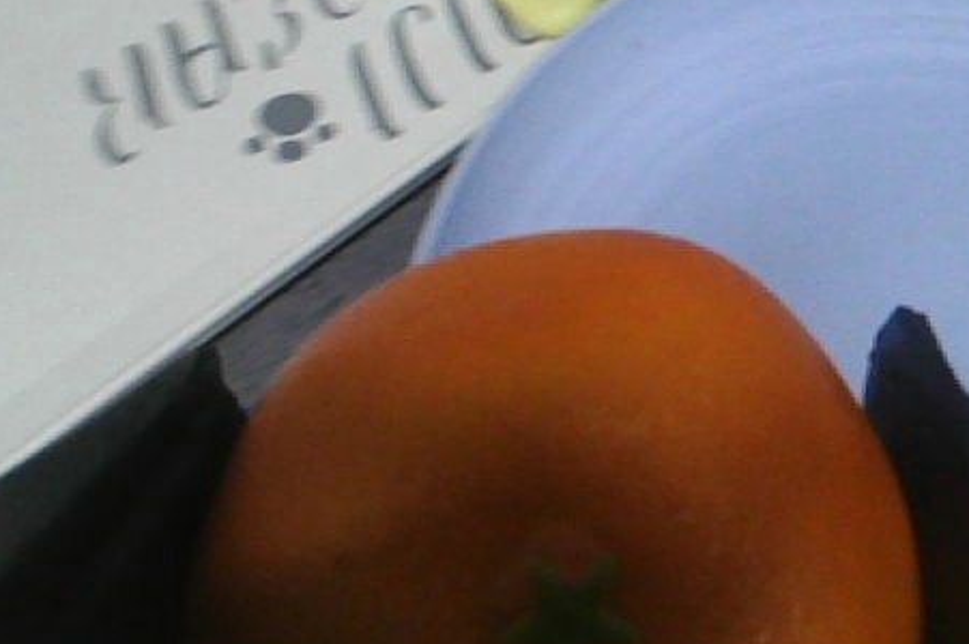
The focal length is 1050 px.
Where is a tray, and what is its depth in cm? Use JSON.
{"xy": [185, 46], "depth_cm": 27.0}
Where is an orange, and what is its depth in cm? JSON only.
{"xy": [559, 511], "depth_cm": 8.4}
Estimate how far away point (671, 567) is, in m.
0.082
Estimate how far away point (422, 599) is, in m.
0.082
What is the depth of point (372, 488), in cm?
8.6
